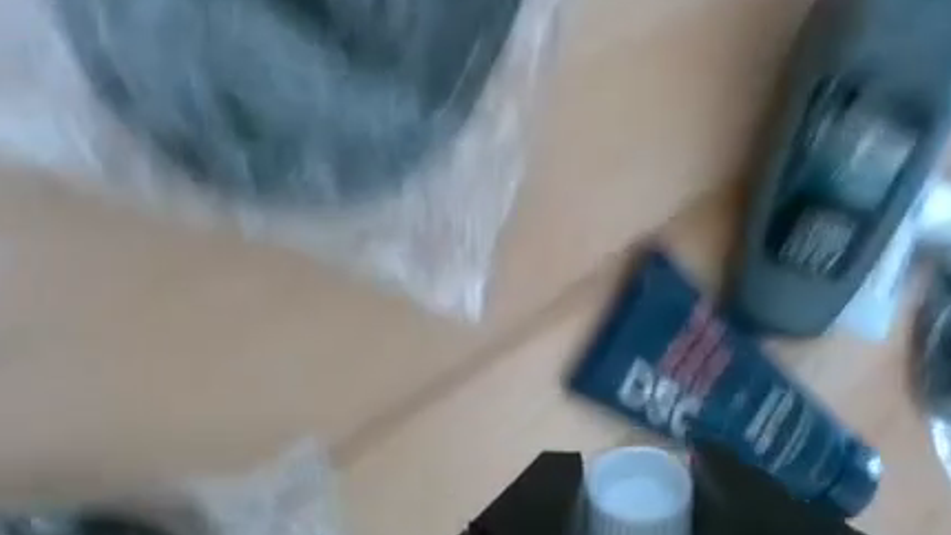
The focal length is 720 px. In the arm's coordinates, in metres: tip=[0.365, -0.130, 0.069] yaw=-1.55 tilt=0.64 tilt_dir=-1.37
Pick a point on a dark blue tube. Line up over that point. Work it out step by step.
Dark blue tube: at (726, 385)
Going straight down, the gripper lands at: (463, 380)
Gap right in the picture ≈ 0.072 m
Gap up in the picture ≈ -0.012 m
Picture right, in the arm's axes = (cos(yaw), sin(yaw)) = (cos(-1.55), sin(-1.55)) = (0.021, -1.000)
Picture up, in the arm's axes = (-sin(yaw), cos(yaw)) = (1.000, 0.021)
Move = gap right * picture right + gap up * picture up = 0.072 * (0.021, -1.000) + (-0.012) * (1.000, 0.021) = (-0.010, -0.072) m
Goal = tip + move = (0.365, -0.130) + (-0.010, -0.072) = (0.355, -0.202) m
Length of the move = sqrt((-0.010)^2 + (-0.072)^2) = 0.073 m
Lined up before the move (within 0.02 m)? 0.073 >= 0.02, so no
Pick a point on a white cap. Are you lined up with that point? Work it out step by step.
White cap: at (633, 531)
Going straight down, the gripper lands at: (463, 380)
Gap right in the picture ≈ -0.012 m (measured in the arm's xy plane; from this camera angle, the point appears right of the landing spot)
Gap up in the picture ≈ -0.002 m
Picture right, in the arm's axes = (cos(yaw), sin(yaw)) = (cos(-1.55), sin(-1.55)) = (0.021, -1.000)
Picture up, in the arm's axes = (-sin(yaw), cos(yaw)) = (1.000, 0.021)
Move = gap right * picture right + gap up * picture up = -0.012 * (0.021, -1.000) + (-0.002) * (1.000, 0.021) = (-0.002, 0.012) m
Goal = tip + move = (0.365, -0.130) + (-0.002, 0.012) = (0.363, -0.118) m
Length of the move = sqrt((-0.002)^2 + 0.012^2) = 0.012 m
Lined up (within 0.02 m)? 0.012 < 0.02, so yes
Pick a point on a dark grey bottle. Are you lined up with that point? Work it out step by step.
Dark grey bottle: at (861, 122)
Going straight down, the gripper lands at: (463, 380)
Gap right in the picture ≈ 0.101 m
Gap up in the picture ≈ 0.055 m
Picture right, in the arm's axes = (cos(yaw), sin(yaw)) = (cos(-1.55), sin(-1.55)) = (0.021, -1.000)
Picture up, in the arm's axes = (-sin(yaw), cos(yaw)) = (1.000, 0.021)
Move = gap right * picture right + gap up * picture up = 0.101 * (0.021, -1.000) + 0.055 * (1.000, 0.021) = (0.057, -0.100) m
Goal = tip + move = (0.365, -0.130) + (0.057, -0.100) = (0.422, -0.230) m
Length of the move = sqrt(0.057^2 + (-0.100)^2) = 0.115 m
Lined up (within 0.02 m)? 0.115 >= 0.02, so no
